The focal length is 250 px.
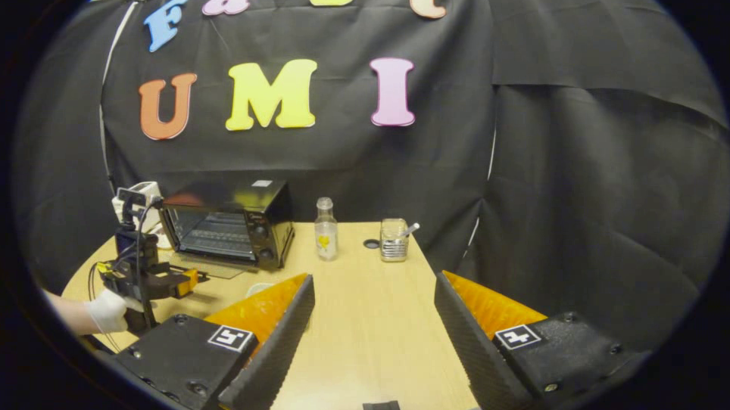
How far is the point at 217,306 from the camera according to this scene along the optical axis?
437 millimetres

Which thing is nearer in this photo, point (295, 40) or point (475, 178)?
point (295, 40)

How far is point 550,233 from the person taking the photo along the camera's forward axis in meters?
0.596

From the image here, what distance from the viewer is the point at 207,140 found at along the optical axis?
769 millimetres

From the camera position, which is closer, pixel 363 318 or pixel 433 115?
pixel 363 318

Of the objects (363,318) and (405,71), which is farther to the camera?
(405,71)

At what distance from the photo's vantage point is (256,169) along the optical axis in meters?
0.850

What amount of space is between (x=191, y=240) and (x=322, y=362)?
0.537 metres

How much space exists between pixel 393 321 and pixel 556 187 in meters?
0.627

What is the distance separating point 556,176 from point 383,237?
0.570m

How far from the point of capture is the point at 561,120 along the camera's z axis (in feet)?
1.650

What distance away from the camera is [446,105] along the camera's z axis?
0.823m

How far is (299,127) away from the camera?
81.1 cm

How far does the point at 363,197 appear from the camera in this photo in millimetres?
931

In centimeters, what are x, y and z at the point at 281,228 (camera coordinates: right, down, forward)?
(-21.9, 7.2, 60.8)

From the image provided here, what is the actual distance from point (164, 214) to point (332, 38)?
870 mm

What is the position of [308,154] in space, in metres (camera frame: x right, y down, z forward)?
(-0.207, -0.206, 0.850)

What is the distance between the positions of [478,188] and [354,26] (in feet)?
3.019

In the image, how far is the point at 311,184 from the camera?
0.893 meters

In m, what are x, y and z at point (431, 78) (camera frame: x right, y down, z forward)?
(0.251, -0.538, 0.773)

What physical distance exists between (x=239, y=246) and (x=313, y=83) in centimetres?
66.6
